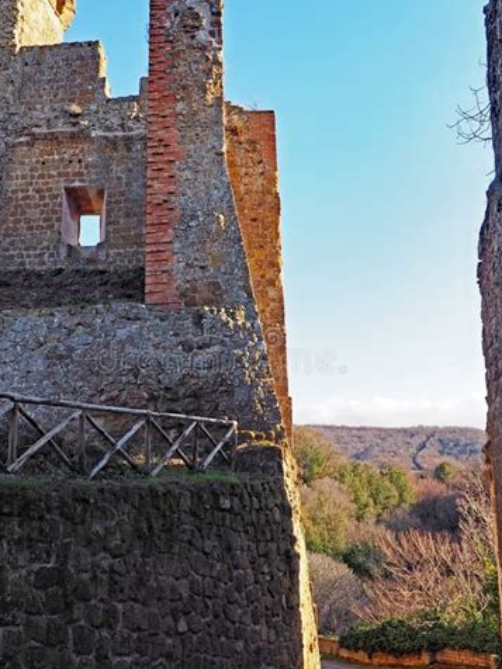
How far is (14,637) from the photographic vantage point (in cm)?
516

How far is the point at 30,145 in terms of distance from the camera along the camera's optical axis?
1409 cm

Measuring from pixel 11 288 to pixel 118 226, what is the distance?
2265mm

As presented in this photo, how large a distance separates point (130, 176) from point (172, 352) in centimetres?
492

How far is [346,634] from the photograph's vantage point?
882 inches

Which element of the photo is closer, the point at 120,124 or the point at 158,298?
the point at 158,298

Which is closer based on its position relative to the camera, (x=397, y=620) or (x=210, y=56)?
(x=210, y=56)

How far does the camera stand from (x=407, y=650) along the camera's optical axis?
20.0 metres

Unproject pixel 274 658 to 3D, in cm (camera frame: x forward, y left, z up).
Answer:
(817, -25, -338)

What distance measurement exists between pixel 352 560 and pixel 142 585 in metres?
28.3

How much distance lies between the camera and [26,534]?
5.44 m

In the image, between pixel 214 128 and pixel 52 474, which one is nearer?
pixel 52 474

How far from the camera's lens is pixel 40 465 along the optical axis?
22.2 feet

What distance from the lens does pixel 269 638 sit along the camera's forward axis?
321 inches

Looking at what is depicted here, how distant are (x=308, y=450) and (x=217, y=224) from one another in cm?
3844

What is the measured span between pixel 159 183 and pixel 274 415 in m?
3.51

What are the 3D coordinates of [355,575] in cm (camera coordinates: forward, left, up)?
(3078, -406, -943)

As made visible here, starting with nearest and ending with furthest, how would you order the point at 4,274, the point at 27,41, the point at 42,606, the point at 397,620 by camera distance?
the point at 42,606 < the point at 4,274 < the point at 27,41 < the point at 397,620

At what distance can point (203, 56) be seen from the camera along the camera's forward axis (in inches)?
439

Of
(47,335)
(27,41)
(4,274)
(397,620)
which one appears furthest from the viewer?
(397,620)

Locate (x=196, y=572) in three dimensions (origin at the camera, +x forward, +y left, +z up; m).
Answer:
(7.22, 0.51, -2.20)

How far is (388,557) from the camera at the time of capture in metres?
29.8

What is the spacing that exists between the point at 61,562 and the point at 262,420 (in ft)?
14.0
